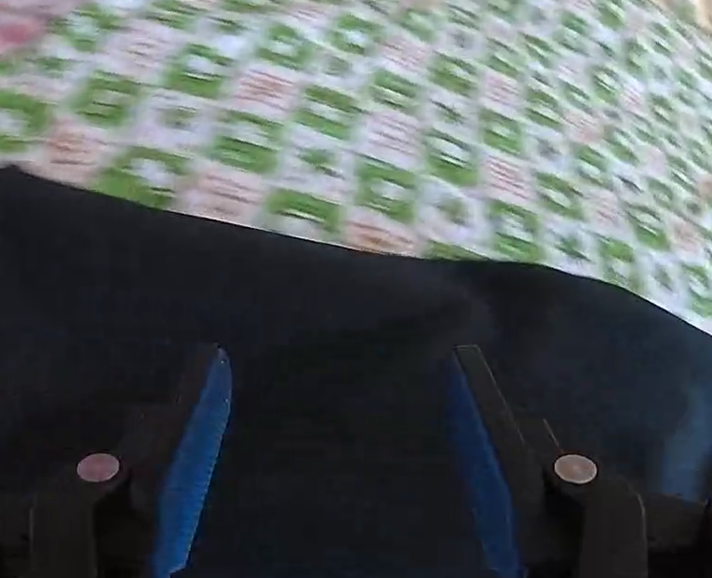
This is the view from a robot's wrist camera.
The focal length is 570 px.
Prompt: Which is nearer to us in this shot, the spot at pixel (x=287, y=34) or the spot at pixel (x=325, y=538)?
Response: the spot at pixel (x=325, y=538)

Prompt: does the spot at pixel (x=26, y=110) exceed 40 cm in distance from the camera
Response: no

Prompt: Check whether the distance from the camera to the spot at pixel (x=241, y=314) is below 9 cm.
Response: no

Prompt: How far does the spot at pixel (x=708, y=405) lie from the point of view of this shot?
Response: 26.9 cm

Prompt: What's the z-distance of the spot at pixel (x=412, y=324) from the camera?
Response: 23.5 cm

